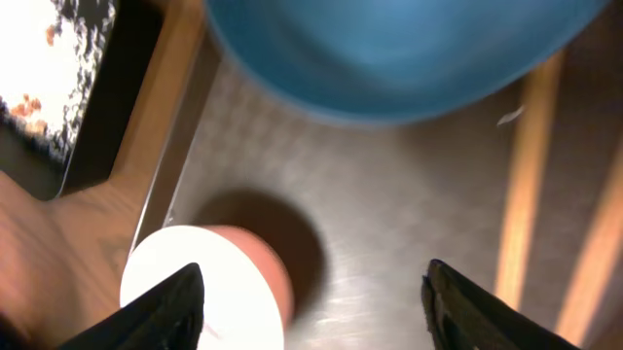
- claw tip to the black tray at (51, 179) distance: 11 in
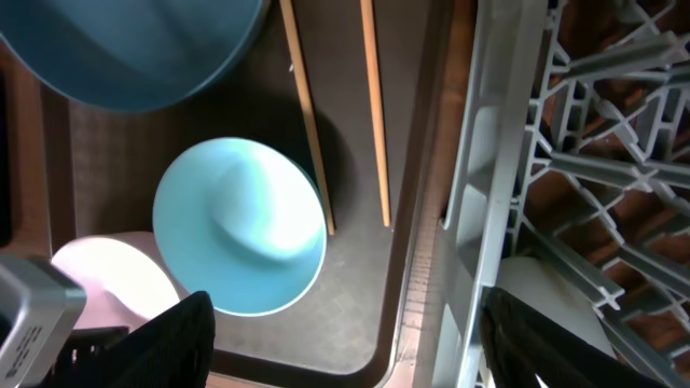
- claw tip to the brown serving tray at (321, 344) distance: 8 in
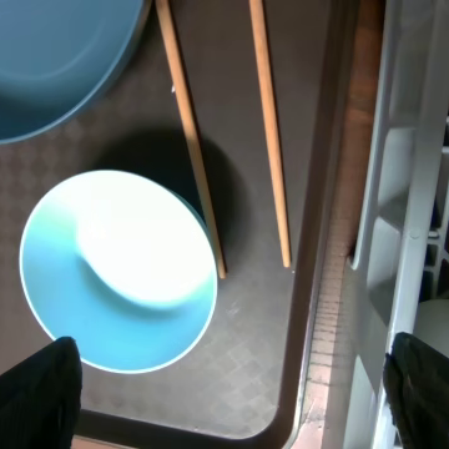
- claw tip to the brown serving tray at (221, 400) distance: 8 in
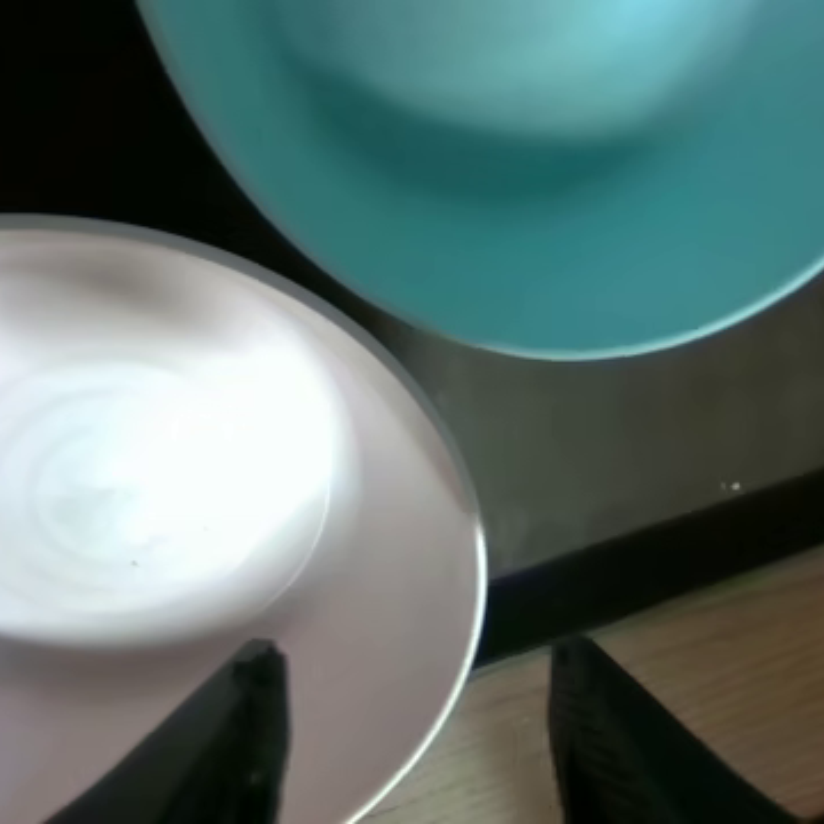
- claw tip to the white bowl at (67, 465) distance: 3 in
